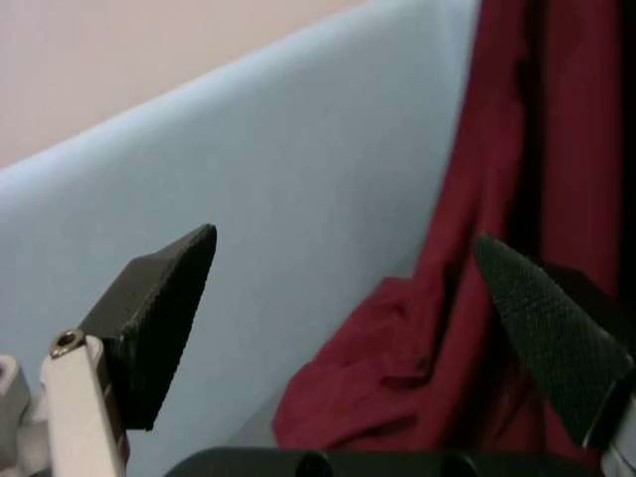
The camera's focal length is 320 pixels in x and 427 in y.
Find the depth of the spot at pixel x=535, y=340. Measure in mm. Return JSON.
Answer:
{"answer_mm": 91}
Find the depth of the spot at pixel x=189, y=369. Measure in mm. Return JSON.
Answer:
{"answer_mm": 449}
